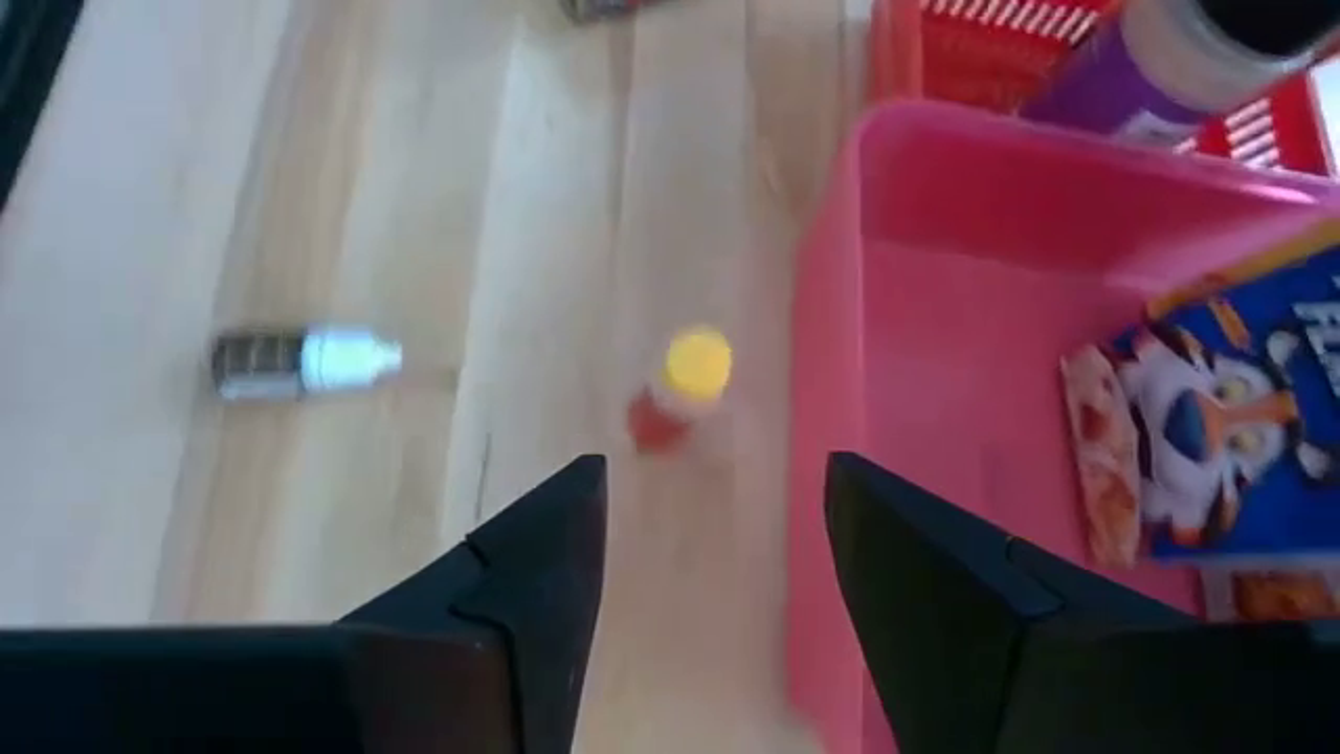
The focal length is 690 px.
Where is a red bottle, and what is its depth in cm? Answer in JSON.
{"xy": [685, 392], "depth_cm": 16.3}
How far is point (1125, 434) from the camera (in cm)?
21.7
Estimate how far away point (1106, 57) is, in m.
0.211
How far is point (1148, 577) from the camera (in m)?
0.232
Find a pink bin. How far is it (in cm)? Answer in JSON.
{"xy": [985, 422], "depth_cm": 24.0}
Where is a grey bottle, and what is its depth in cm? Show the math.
Position in the image: (304, 363)
Edges: (305, 325), (308, 394)
Size in pixels = √((308 − 305)² + (394 − 325)²) = 69 px
Physical size ≈ 2.0 cm
Depth = focal length × physical size ÷ size in pixels = 690 × 2.0 ÷ 69 = 20.0 cm
